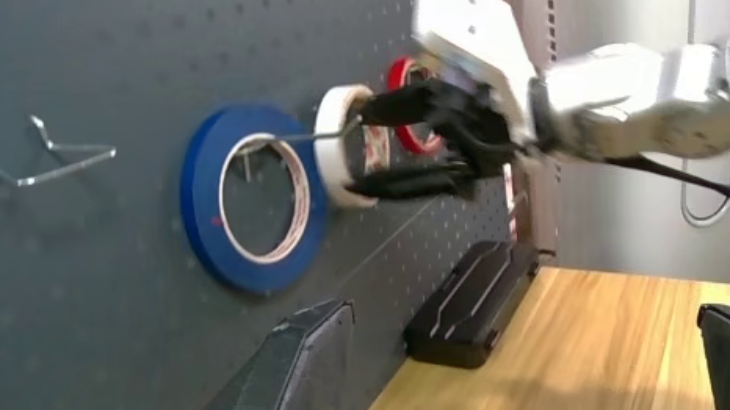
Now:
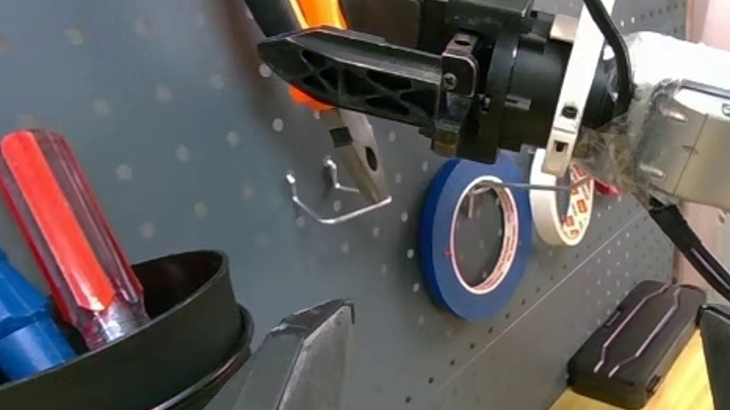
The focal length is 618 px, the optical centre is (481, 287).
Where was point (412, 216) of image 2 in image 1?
[170, 183]
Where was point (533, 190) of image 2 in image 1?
[317, 141]
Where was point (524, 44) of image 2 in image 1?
moved
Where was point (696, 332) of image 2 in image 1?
[533, 284]
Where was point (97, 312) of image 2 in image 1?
out of view
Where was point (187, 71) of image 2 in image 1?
out of view
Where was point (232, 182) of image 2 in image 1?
out of view
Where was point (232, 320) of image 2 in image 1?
out of view
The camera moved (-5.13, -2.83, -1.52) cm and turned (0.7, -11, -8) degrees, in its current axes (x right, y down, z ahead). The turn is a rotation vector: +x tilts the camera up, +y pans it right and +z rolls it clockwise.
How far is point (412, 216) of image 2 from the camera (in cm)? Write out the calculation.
Same point in image 1: (170, 183)
Lens distortion: small
Without the rotation = (170, 183) rotated by (-0.7, 11, 8) degrees = (323, 166)
Parallax in x = 323 - 412 = -89 px
Pixels from centre = 323 - 481 = -158 px
Depth = (focal length * move right - pixels from centre * move ahead) / parallax = (618 * (-5.13) - (-158) * (-1.52)) / (-89) = (-3170.34 - 240.16) / (-89) = -3410.5 / (-89) = 38.3 cm
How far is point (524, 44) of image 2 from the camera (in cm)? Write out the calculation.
Same point in image 1: it moved, so can't triangulate
Estimated depth ≈ 23.0 cm
